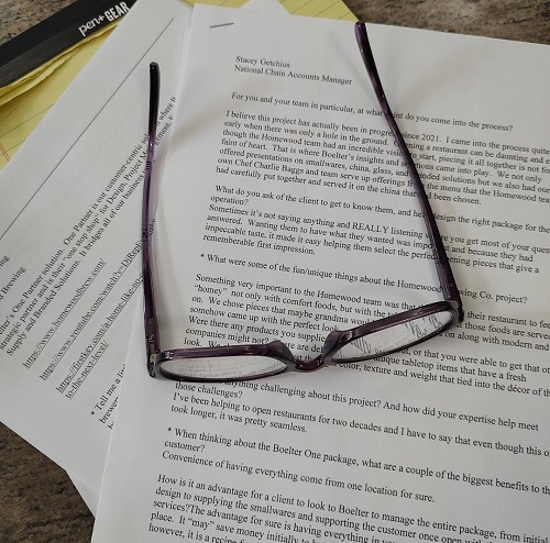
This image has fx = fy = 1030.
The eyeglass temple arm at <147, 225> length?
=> 0.134 m, roughly.
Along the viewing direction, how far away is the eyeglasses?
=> 0.431 m or so.
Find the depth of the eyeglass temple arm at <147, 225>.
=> That's 0.460 m.
